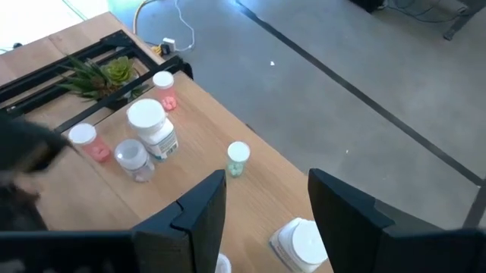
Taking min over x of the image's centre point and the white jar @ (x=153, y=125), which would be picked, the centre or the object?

The object.

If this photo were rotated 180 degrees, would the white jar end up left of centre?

No.

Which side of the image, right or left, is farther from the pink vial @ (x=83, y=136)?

Right.

